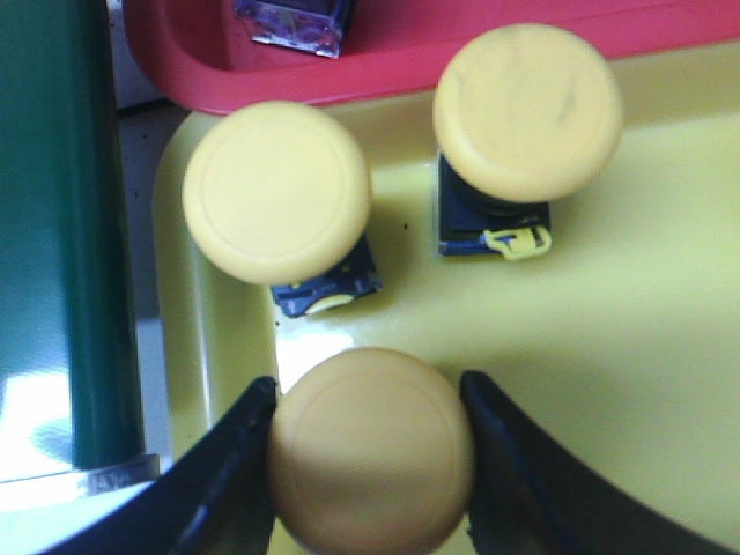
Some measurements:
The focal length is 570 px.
need width of the yellow button @ [275, 190]
[A] 3.2 inches [B] 1.5 inches [C] 0.7 inches

[B] 1.5 inches

Which one's further back, the yellow button @ [275, 190] or the yellow tray @ [607, 334]?
[A] the yellow button [B] the yellow tray

[B] the yellow tray

